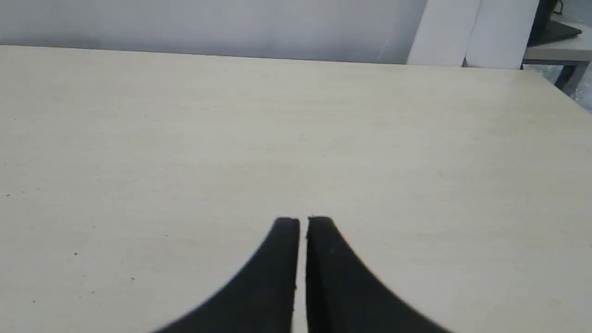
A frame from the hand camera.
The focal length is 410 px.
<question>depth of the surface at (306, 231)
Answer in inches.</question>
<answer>Depth: 4.2 inches.</answer>
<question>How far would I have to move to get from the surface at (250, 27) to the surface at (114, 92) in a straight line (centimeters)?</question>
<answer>Best guess: 25.2 centimeters.</answer>
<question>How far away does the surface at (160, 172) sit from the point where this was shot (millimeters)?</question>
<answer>Estimated at 410 millimeters.</answer>
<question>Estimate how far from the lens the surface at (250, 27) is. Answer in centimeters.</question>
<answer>68.4 centimeters or so.</answer>
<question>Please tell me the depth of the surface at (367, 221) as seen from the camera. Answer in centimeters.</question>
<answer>38.0 centimeters or so.</answer>
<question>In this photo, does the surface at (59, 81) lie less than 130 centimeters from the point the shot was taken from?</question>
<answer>Yep.</answer>
